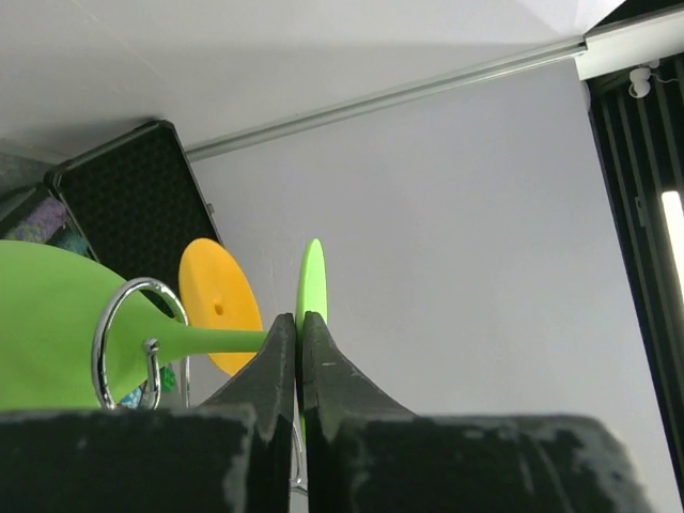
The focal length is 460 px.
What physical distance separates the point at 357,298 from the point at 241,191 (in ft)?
1.063

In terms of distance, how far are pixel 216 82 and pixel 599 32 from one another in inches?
43.14

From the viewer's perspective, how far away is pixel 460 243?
37.16 inches

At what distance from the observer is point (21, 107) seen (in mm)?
523

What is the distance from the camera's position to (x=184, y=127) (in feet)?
2.525

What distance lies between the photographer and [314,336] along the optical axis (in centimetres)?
11.2

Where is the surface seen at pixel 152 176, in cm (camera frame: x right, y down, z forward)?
(-29.1, -12.2, 68.8)

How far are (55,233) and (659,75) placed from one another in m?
2.610

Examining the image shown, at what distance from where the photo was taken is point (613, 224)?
94.3 centimetres

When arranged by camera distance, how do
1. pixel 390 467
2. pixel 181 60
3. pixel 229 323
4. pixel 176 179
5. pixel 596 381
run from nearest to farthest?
pixel 390 467, pixel 229 323, pixel 181 60, pixel 176 179, pixel 596 381

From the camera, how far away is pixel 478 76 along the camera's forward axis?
915mm

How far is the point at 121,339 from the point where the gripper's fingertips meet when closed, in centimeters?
6.5

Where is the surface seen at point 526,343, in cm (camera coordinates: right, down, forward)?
(36.8, 17.5, 95.5)

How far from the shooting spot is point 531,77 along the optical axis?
36.46 inches

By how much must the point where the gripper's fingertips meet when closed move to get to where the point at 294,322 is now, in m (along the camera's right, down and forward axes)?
(0.000, -0.001, -0.021)

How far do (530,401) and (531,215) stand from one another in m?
0.376

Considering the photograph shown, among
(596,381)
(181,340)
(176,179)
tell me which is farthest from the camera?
(596,381)

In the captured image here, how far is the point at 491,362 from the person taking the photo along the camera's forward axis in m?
0.957

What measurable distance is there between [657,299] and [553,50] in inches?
86.30

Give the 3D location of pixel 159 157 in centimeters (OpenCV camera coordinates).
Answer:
(-28.0, -15.2, 68.9)

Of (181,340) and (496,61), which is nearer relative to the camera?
(181,340)

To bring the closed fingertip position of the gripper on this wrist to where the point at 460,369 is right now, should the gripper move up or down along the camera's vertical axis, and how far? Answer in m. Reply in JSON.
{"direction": "down", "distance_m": 0.211}

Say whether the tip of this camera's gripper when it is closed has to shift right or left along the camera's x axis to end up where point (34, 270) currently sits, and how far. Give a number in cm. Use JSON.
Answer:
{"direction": "left", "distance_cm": 9.8}

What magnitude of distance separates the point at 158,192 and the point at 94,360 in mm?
607

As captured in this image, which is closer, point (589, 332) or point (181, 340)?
point (181, 340)

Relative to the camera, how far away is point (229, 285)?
0.264 m

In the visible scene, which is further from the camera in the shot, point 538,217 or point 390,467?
point 538,217
